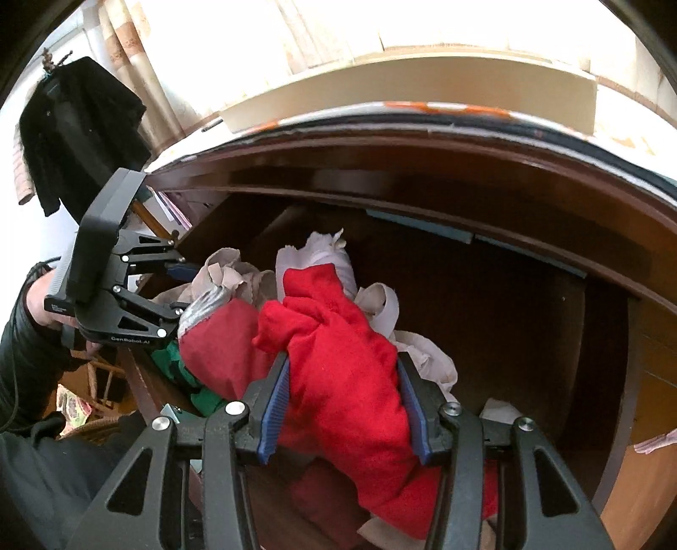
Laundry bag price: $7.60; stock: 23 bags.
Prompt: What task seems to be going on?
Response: Sorting clothes in a drawer

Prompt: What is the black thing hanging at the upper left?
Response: Clothing

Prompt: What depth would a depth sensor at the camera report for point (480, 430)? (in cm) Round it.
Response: Around 6 cm.

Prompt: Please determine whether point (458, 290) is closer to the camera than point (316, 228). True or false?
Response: True.

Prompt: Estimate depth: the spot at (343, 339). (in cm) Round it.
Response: Around 10 cm.

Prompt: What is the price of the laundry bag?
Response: The laundry bag costs $7.60.

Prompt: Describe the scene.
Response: A dark wooden drawer is open, with red, green and pale fabric items bunched inside it. Black gripper jaws with blue pads are around a bright red cloth, and a person's hand with another gripper device is at the left. Behind the drawer are bright curtains and a black garment hanging up.

